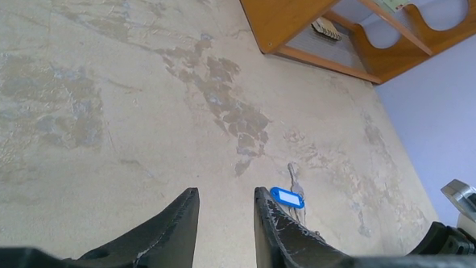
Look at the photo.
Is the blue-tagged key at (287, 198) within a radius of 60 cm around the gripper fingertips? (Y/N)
Y.
